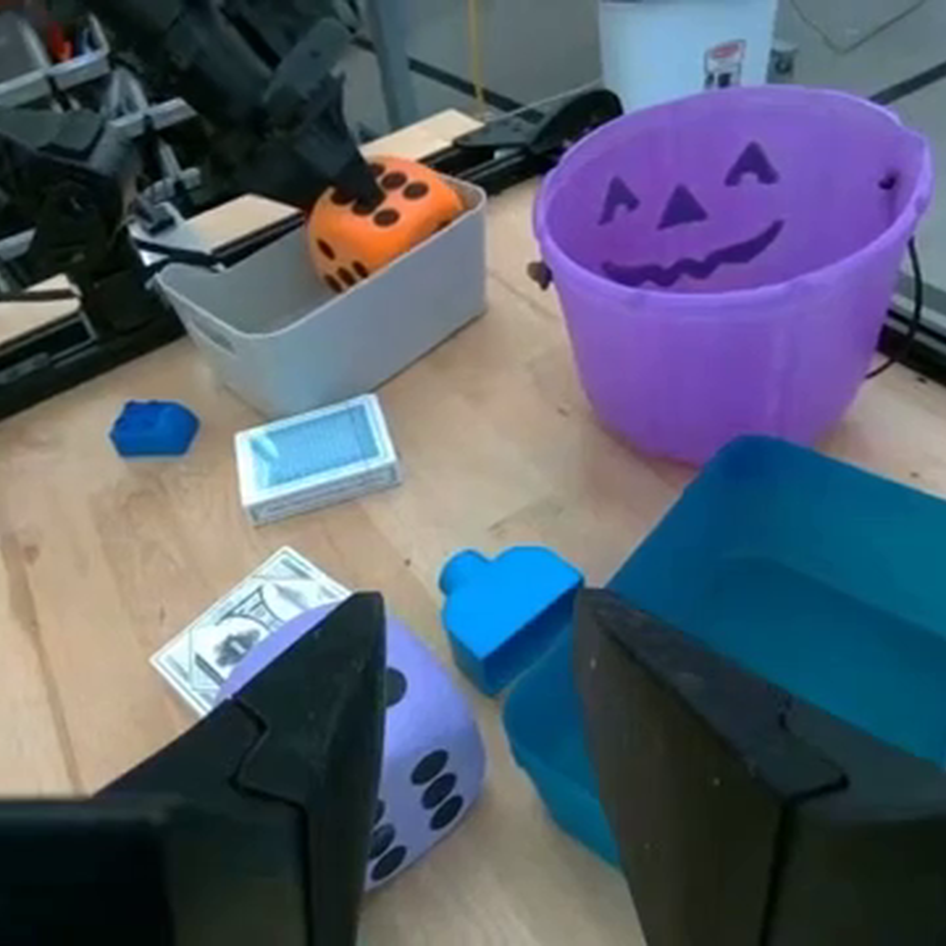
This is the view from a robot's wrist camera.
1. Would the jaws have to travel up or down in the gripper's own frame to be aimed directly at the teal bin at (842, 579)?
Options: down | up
down
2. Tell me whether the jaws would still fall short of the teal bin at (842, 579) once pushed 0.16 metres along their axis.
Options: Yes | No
Yes
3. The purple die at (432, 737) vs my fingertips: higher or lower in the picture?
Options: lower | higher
lower
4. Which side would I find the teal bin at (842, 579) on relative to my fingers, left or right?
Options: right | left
right
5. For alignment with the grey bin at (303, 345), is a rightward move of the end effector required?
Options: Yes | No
No
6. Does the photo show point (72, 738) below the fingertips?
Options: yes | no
yes
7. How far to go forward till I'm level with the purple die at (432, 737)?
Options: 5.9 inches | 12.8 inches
5.9 inches
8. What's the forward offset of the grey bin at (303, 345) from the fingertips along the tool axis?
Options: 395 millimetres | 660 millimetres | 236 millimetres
395 millimetres
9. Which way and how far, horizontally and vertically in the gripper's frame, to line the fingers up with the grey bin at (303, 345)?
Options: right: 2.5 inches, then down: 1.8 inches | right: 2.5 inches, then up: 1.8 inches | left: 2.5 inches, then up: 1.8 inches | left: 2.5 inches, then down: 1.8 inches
left: 2.5 inches, then down: 1.8 inches
